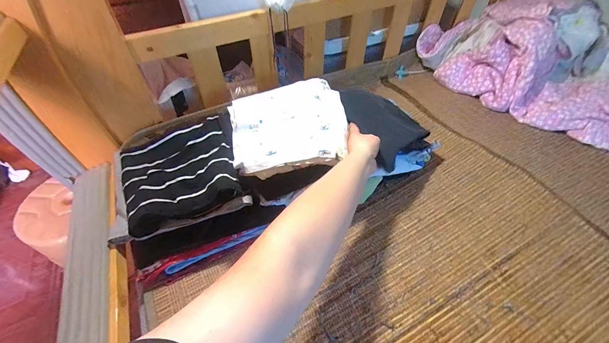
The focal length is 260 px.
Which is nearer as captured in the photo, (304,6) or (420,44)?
(304,6)

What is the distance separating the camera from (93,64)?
0.45 meters

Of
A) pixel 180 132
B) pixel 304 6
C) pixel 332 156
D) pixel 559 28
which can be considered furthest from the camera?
pixel 559 28

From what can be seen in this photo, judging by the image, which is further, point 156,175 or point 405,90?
point 405,90

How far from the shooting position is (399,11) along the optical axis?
27.61 inches

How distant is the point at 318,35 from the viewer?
0.63 meters

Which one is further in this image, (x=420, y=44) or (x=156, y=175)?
(x=420, y=44)

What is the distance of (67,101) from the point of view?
50.2 cm

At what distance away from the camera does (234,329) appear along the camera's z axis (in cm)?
19.2

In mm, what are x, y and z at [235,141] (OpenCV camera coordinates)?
(-120, -52, 454)

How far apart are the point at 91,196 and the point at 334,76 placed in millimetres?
631

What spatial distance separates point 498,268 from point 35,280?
1233 millimetres

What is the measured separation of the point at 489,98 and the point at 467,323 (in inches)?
23.79

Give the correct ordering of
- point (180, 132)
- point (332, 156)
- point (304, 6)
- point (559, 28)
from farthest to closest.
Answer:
point (559, 28) → point (304, 6) → point (180, 132) → point (332, 156)

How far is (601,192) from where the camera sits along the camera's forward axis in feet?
1.78

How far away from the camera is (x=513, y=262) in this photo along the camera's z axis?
1.501 feet

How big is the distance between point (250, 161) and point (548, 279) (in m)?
0.53

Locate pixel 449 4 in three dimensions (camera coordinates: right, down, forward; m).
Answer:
(0.421, -0.485, 0.761)

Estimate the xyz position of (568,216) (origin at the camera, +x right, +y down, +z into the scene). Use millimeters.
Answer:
(491, 84, 487)

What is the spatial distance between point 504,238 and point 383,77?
0.55m

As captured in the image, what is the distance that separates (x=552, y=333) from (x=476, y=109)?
0.55 meters

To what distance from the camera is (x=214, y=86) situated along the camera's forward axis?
0.59m

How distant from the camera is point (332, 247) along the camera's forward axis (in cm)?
29.8
